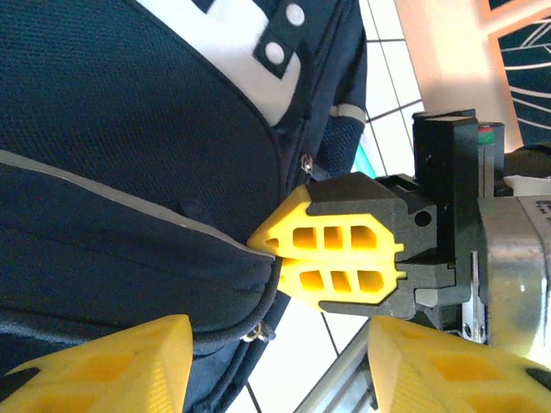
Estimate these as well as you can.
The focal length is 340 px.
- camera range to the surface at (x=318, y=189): 15 centimeters
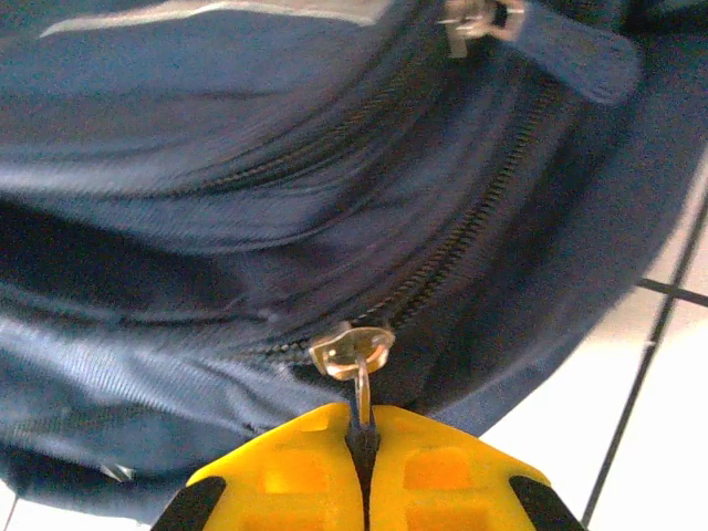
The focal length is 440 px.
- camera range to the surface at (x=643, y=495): 16 centimeters
